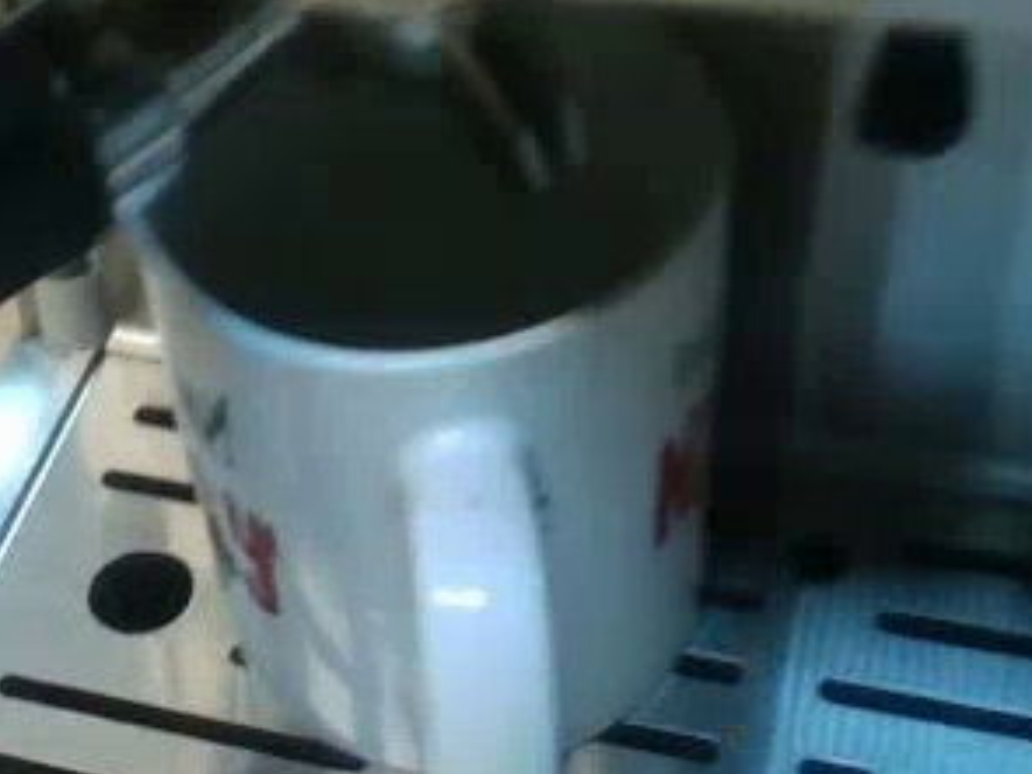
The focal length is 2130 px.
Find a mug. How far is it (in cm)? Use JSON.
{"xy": [439, 383], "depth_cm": 26.9}
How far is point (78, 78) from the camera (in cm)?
23.2
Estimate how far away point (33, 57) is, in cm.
23.2
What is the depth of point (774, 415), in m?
0.369
